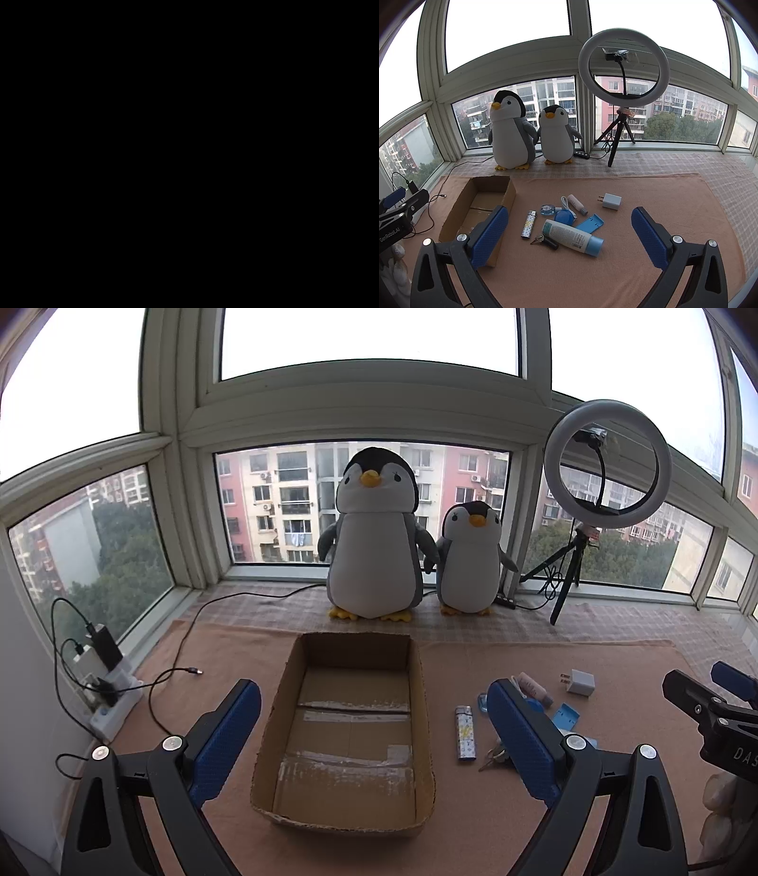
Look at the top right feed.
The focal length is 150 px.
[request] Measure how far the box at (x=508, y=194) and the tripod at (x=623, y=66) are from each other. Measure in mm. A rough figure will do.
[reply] Estimated: 526 millimeters.
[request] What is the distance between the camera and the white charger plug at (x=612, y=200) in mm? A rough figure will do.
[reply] 366 millimeters, roughly.
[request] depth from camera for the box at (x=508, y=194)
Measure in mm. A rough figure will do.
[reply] Estimated at 372 millimeters.
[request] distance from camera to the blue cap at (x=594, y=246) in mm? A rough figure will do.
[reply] 264 millimeters.
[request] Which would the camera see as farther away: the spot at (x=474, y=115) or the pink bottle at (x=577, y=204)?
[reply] The spot at (x=474, y=115) is the more distant one.
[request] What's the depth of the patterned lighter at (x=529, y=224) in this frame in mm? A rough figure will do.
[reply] About 338 millimeters from the camera.
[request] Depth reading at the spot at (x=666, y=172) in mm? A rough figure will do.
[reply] It's roughly 466 millimeters from the lens.
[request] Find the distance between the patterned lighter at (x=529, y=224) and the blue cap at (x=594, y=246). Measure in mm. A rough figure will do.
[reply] ~171 millimeters
